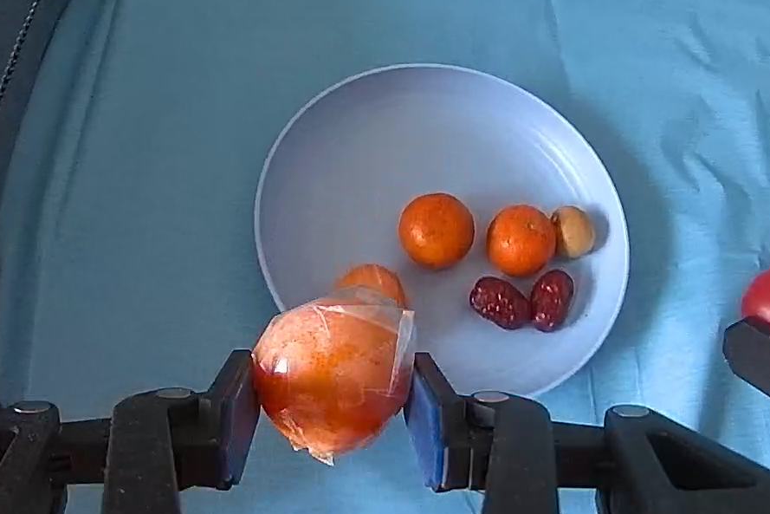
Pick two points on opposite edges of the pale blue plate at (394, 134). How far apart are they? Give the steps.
Physical size ≈ 19.8 cm
Opposite edges: (276, 140), (622, 301)
Size in the image = √((622 − 276)² + (301 − 140)²) = 382 px
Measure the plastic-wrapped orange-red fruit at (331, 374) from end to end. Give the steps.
Physical size ≈ 3.8 cm
Opposite edges: (265, 411), (413, 330)
Size in the image = √((413 − 265)² + (411 − 330)²) = 169 px
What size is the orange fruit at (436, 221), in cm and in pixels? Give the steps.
Physical size ≈ 3.7 cm
Opposite edges: (436, 193), (436, 269)
Size in the image = 269 − 193 = 76 px
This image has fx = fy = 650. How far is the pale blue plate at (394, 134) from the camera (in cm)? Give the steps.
Depth = focal length × physical size / size in the image = 650 × 19.8 / 382 = 33.7 cm
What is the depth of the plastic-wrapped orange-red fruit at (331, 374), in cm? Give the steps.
Depth = focal length × physical size / size in the image = 650 × 3.8 / 169 = 14.6 cm
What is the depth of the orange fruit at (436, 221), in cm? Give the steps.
Depth = focal length × physical size / size in the image = 650 × 3.7 / 76 = 31.6 cm
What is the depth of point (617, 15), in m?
0.43
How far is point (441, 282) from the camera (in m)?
0.32
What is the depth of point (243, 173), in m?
0.34
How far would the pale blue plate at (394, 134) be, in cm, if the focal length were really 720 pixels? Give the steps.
Depth = focal length × physical size / size in the image = 720 × 19.8 / 382 = 37.3 cm
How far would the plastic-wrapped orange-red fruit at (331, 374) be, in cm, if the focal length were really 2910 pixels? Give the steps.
Depth = focal length × physical size / size in the image = 2910 × 3.8 / 169 = 65.4 cm
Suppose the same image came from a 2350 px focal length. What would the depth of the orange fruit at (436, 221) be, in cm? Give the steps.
Depth = focal length × physical size / size in the image = 2350 × 3.7 / 76 = 114.4 cm
